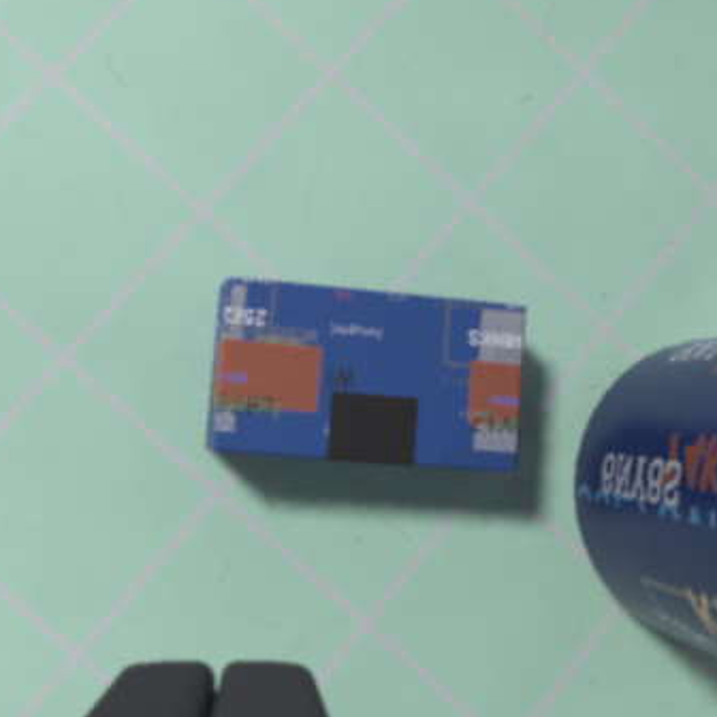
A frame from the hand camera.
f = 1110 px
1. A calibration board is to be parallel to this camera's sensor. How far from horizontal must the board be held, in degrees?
12
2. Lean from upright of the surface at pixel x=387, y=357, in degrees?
90
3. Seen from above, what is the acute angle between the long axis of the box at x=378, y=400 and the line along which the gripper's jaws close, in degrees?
5
